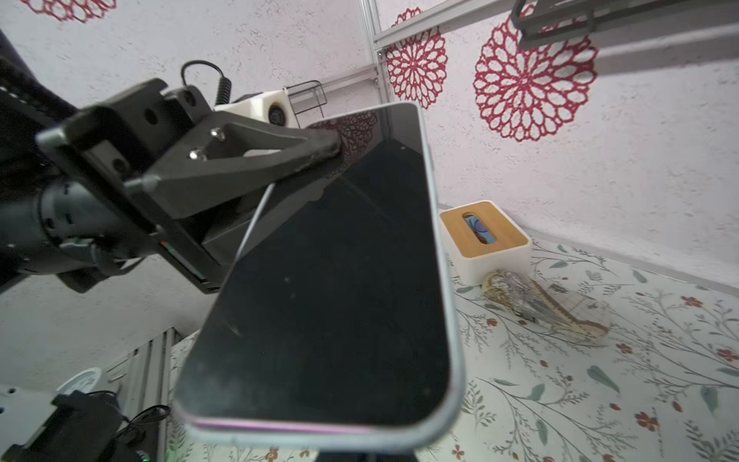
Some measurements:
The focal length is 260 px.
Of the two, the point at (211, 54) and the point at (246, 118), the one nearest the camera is the point at (246, 118).
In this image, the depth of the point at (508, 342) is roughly 37.4 cm.
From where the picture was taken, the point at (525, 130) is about 50.8 cm away.
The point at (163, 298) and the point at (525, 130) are 85.8 cm apart.
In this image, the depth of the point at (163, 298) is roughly 59.9 cm.
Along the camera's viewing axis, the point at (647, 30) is 33.7 cm out.
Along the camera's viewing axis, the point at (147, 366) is 53.9 cm out.
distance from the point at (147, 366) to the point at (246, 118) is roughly 65.5 cm
